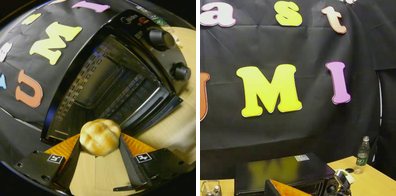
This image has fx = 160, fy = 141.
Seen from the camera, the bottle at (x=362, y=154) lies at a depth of 26.9 in.
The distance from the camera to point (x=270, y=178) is 16.2 in.
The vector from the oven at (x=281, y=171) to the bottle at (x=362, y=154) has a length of 17.2 in.
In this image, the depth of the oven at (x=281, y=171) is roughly 18.2 in.
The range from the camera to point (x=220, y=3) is 29.1 in.
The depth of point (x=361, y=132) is 42.0 in.
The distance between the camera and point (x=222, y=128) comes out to 27.4 in.
